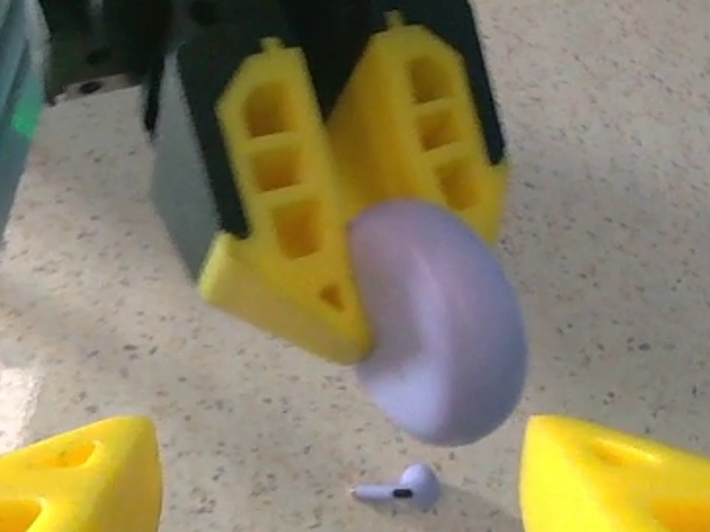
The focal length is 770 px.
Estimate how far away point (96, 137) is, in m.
0.396
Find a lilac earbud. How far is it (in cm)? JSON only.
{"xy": [418, 486], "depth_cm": 29.1}
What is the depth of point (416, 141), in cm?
15.7
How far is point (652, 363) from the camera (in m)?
0.336
